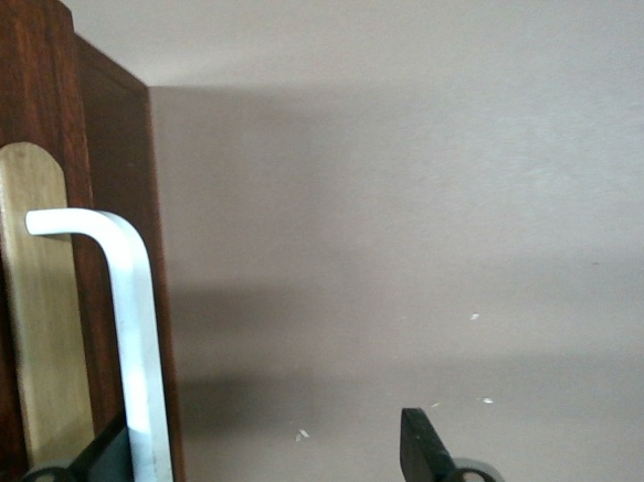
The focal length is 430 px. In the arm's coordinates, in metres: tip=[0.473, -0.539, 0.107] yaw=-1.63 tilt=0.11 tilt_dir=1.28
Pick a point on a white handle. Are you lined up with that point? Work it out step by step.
White handle: pixel (138, 331)
Where the gripper would land: (305, 352)
Gap right in the image ≈ -0.034 m
Gap up in the image ≈ 0.046 m
Image right, in the arm's axes = (cos(yaw), sin(yaw)) = (cos(-1.63), sin(-1.63)) = (-0.059, -0.998)
Image up, in the arm's axes = (-sin(yaw), cos(yaw)) = (0.998, -0.059)
Move = gap right * image right + gap up * image up = -0.034 * (-0.059, -0.998) + 0.046 * (0.998, -0.059) = (0.048, 0.031) m
New position = tip + move = (0.473, -0.539) + (0.048, 0.031) = (0.521, -0.508) m
Length of the move = sqrt(0.048^2 + 0.031^2) = 0.057 m
Lined up (within 0.02 m)? 0.057 >= 0.02, so no
